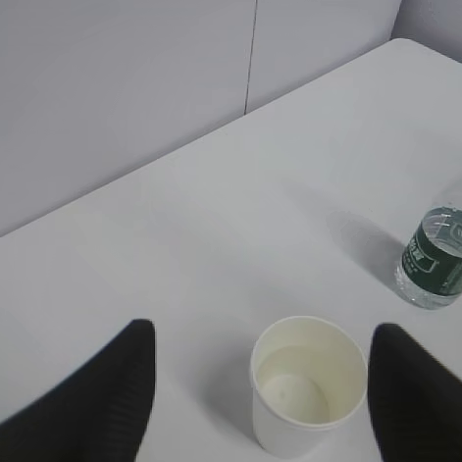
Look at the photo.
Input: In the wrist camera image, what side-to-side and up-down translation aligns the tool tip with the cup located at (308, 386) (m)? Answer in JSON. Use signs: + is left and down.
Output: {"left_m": -0.034, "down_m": 0.187}
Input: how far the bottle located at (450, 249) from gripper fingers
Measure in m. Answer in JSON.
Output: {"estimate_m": 0.321}
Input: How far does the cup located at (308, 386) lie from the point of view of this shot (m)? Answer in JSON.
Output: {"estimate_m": 0.373}
